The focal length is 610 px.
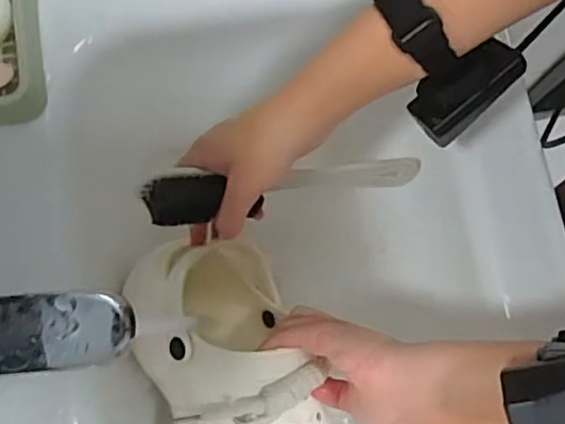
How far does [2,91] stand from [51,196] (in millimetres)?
84

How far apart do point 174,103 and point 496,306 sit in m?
0.30

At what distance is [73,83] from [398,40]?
268mm

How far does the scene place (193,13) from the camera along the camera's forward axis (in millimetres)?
494

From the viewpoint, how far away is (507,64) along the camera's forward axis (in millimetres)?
364

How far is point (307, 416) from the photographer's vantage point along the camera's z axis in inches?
16.97

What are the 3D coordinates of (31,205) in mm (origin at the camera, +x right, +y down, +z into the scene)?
(-190, -5, 465)

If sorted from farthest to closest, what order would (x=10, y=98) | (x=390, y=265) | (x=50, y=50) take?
1. (x=390, y=265)
2. (x=50, y=50)
3. (x=10, y=98)

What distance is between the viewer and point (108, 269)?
1.550ft

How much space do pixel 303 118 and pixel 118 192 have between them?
0.611 ft

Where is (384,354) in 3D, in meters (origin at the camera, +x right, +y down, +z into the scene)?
(0.058, 0.080, 0.350)

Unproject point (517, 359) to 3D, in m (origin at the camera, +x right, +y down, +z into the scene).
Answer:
(0.122, 0.076, 0.322)

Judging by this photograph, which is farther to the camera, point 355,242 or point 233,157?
point 355,242

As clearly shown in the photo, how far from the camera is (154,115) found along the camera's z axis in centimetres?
49.7

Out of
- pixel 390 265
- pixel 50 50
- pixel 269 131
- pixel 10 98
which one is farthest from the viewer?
pixel 390 265

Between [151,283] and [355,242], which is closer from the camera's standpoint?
[151,283]

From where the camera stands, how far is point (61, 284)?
0.46 m

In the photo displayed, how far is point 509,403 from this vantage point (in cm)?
27.8

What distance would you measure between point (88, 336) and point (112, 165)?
212mm

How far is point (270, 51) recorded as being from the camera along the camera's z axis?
1.654 ft

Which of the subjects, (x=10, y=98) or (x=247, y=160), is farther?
(x=10, y=98)

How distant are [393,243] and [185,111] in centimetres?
21.2

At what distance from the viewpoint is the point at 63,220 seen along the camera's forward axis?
47.1 centimetres
